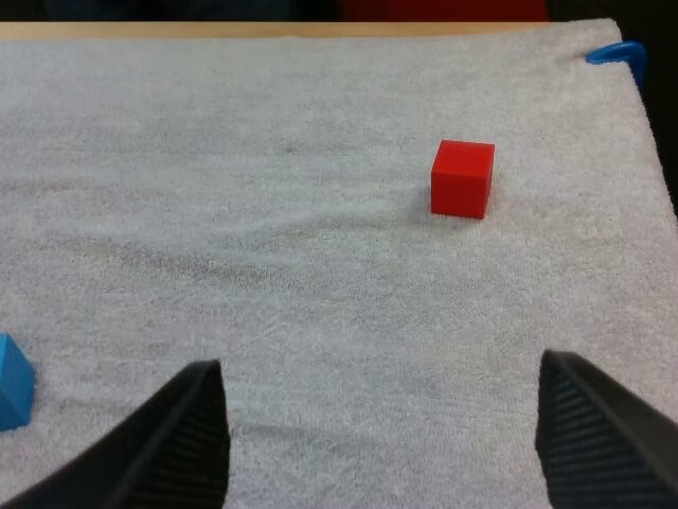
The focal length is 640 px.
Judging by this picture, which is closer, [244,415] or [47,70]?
[244,415]

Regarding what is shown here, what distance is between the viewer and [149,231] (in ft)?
1.624

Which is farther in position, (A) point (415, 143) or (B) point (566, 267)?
(A) point (415, 143)

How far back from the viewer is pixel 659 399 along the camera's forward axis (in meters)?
0.370

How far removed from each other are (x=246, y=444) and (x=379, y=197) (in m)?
0.223

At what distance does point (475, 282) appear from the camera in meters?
0.439

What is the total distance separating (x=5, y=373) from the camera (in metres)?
0.378

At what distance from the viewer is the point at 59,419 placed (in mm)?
386

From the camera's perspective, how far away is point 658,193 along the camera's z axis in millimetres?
487

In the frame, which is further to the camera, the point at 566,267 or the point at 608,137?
the point at 608,137

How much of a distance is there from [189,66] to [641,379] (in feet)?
1.688

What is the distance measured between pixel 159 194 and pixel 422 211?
0.213m

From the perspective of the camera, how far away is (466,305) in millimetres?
426

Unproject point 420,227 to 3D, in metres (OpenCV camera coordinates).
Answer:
(0.055, -0.028, 0.479)

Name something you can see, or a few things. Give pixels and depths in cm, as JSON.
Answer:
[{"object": "blue cube", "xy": [14, 383], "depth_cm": 38.4}, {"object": "red cube", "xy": [462, 179], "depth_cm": 46.0}]

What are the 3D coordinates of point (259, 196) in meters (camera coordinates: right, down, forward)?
(-0.070, -0.054, 0.516)

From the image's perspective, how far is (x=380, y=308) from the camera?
42.9 centimetres

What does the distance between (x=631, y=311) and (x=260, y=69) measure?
0.424m
